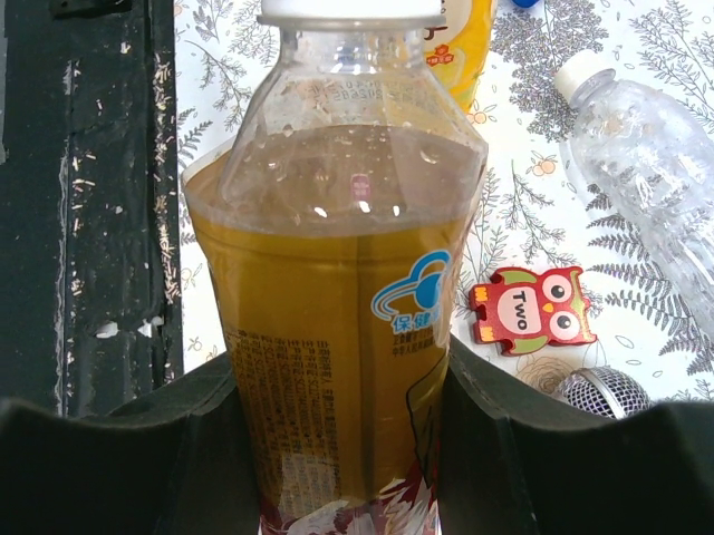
As seen in the photo, which lies farther from the camera: the surface at <597, 146> or the surface at <308, 180>? Answer: the surface at <597, 146>
Tell me the distance from the camera to the surface at <134, 165>. Give it in cm. Answer: 34.3 cm
Please tell me whether the surface at <245, 243> or the surface at <488, 343> is farther from the camera. Answer: the surface at <488, 343>
How far back from the lens is the surface at <591, 185>, in cm? Answer: 30.5 cm
Distance of the surface at <435, 348> from the lens, in cm? Answer: 8.4 cm
